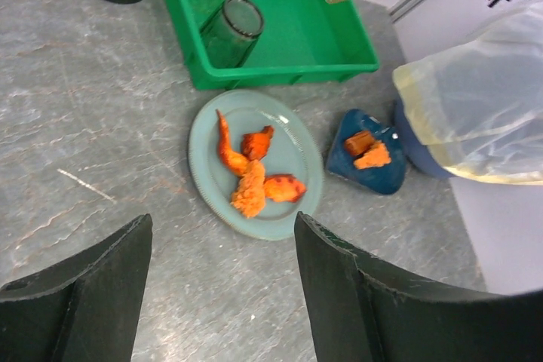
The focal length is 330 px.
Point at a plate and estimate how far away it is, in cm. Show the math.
Position in the image: (250, 109)
Edge pixels: (200, 111), (309, 213)
Size in the image = √((309 - 200)² + (213 - 111)²) = 149 px
Actual size ≈ 21.1 cm
Depth = focal length × actual size / size in the image = 330 × 21.1 / 149 = 46.7 cm
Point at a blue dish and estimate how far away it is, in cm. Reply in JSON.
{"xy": [381, 179], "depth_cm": 57.0}
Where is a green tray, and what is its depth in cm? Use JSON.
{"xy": [313, 48], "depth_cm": 61.0}
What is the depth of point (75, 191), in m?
0.35
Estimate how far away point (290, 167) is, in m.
0.49
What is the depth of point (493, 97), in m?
0.44
